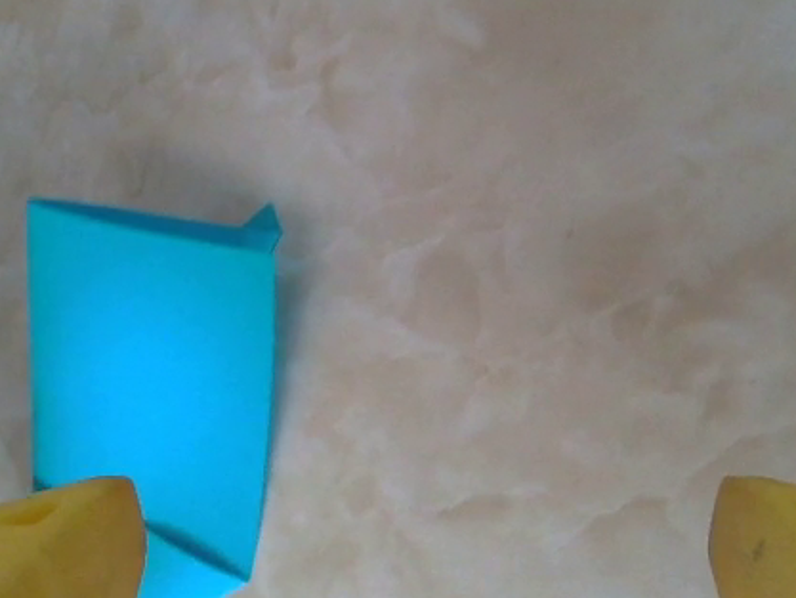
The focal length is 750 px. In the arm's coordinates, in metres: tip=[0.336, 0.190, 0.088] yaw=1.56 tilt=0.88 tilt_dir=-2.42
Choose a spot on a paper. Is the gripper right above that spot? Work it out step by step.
Paper: pixel (149, 308)
Where the gripper would land: (663, 449)
Gap right in the image ≈ -0.141 m
Gap up in the image ≈ 0.032 m
Image right, in the arm's axes = (cos(yaw), sin(yaw)) = (cos(1.56), sin(1.56)) = (0.011, 1.000)
Image up, in the arm's axes = (-sin(yaw), cos(yaw)) = (-1.000, 0.011)
Move = gap right × image right + gap up × image up = -0.141 × (0.011, 1.000) + 0.032 × (-1.000, 0.011) = (-0.034, -0.141) m
Goal = tip + move = (0.336, 0.190) + (-0.034, -0.141) = (0.302, 0.049) m
Distance to move = √((-0.034)² + (-0.141)²) = 0.145 m
Lined up (within 0.02 m)? 0.145 ≥ 0.02, so no
